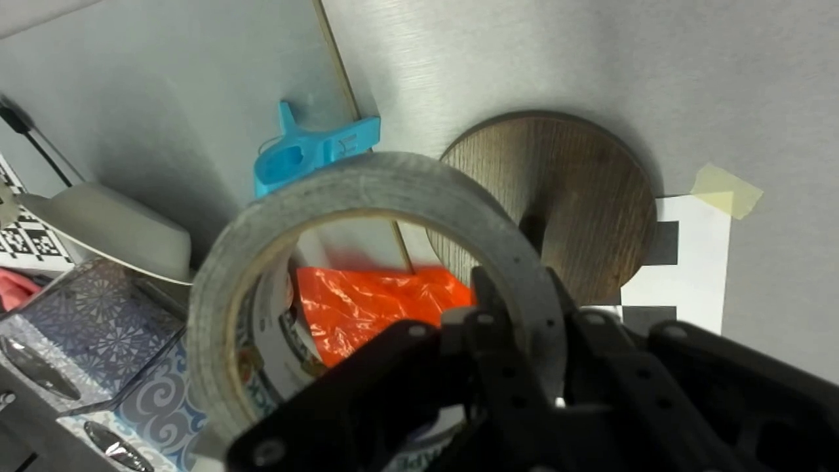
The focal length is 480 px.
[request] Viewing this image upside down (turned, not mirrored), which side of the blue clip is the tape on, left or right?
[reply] left
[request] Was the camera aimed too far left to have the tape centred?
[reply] yes
